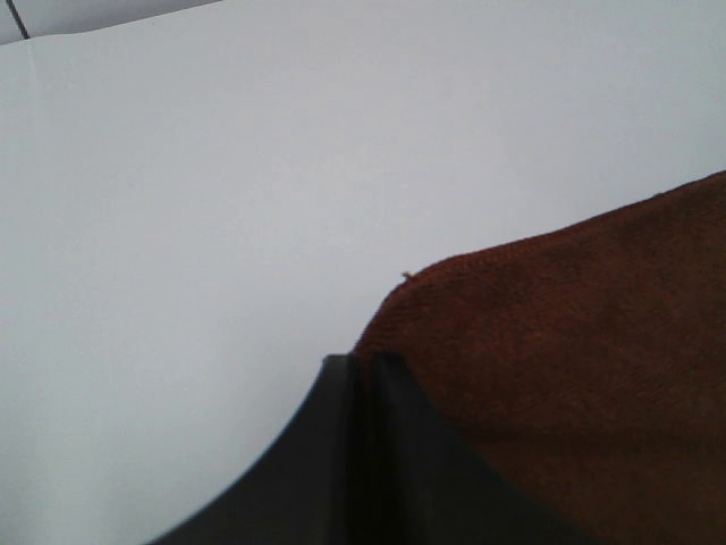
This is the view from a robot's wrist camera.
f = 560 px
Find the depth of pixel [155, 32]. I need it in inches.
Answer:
It's 21.6 inches away.
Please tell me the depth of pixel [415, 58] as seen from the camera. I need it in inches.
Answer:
That's 17.6 inches.
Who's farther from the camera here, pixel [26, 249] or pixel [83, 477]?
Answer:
Pixel [26, 249] lies farther out.
